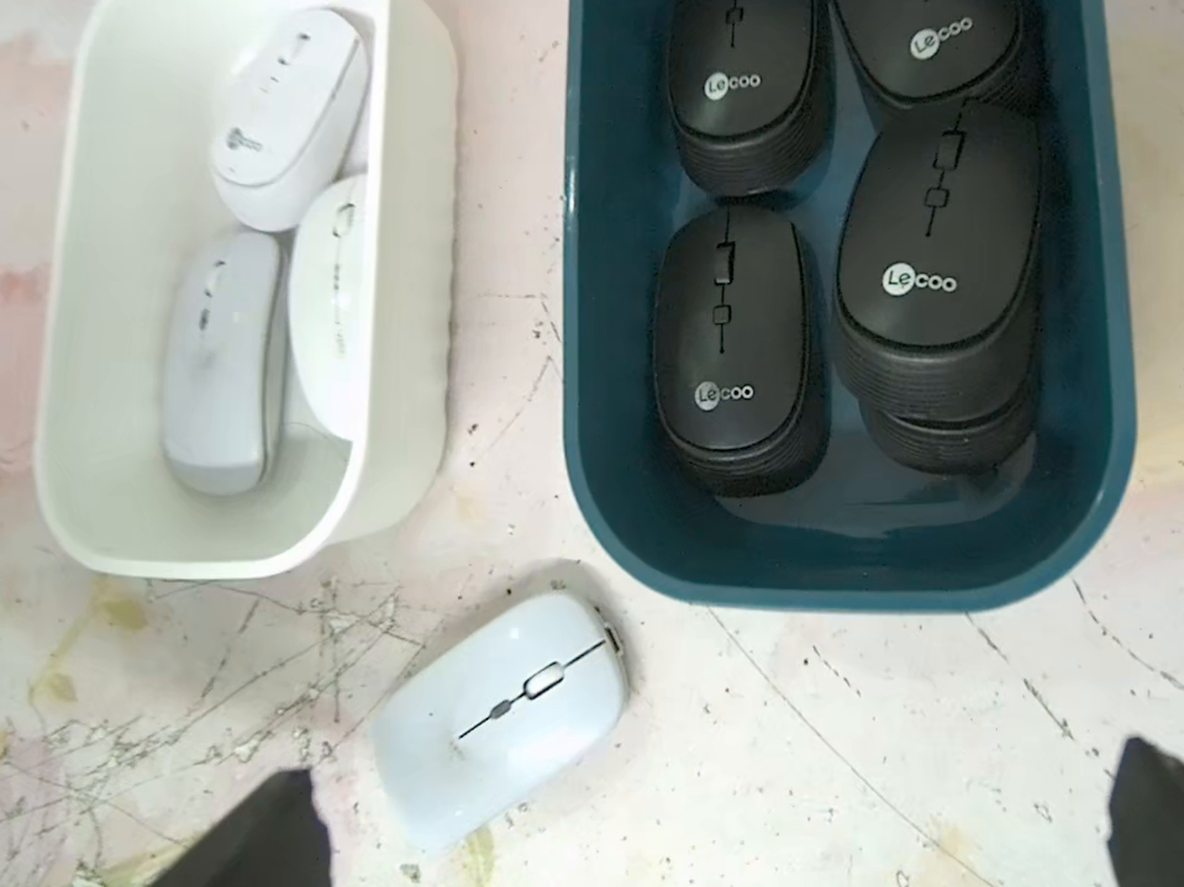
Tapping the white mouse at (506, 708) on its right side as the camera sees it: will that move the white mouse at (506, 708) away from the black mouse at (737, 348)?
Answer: Yes
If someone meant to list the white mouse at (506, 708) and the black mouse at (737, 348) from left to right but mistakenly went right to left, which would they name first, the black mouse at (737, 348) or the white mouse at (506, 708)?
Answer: The black mouse
